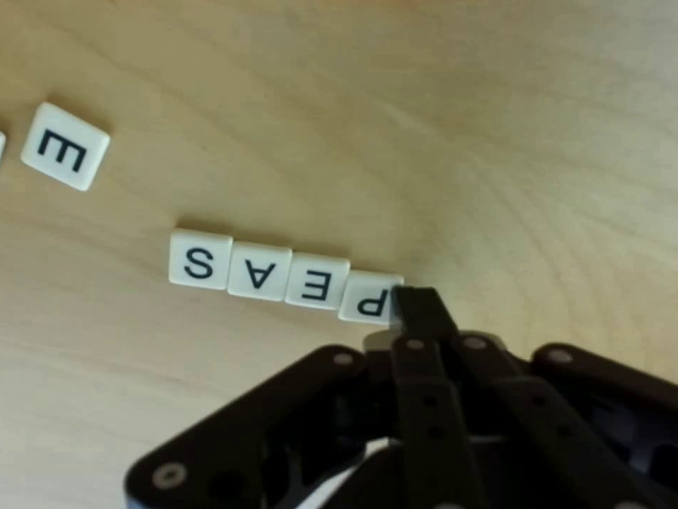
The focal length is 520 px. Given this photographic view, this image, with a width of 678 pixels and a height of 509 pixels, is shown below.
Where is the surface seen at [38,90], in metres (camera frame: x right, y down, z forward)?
(-0.079, -0.043, 0.135)

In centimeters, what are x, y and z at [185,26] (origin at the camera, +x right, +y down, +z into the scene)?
(-3.8, -5.7, 12.9)

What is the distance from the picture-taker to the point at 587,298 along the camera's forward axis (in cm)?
18.2

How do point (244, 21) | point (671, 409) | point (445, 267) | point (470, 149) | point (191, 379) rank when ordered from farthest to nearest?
point (191, 379) > point (445, 267) > point (470, 149) > point (244, 21) > point (671, 409)

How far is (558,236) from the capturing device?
16.8 cm

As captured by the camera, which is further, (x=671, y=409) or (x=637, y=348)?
(x=637, y=348)

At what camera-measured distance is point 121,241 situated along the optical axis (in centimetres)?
16.0

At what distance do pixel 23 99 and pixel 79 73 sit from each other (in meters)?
0.018

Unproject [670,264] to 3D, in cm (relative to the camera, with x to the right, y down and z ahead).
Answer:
(10.9, 0.3, 17.4)

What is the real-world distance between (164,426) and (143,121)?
0.125 meters

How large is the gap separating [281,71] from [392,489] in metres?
0.103

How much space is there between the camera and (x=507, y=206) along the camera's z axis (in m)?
0.162

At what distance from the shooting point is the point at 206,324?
0.590 feet

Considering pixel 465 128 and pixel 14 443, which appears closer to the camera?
pixel 465 128

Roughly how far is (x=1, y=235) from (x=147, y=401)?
0.081 m

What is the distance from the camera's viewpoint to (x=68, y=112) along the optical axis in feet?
0.450

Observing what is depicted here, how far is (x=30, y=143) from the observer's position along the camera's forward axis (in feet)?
0.453

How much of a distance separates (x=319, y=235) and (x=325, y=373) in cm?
6.0

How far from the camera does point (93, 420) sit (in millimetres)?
202

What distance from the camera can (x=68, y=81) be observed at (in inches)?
5.28

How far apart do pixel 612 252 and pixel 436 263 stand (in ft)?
0.187

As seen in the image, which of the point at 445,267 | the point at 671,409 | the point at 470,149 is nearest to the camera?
the point at 671,409

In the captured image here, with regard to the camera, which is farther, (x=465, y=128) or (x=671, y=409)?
(x=465, y=128)
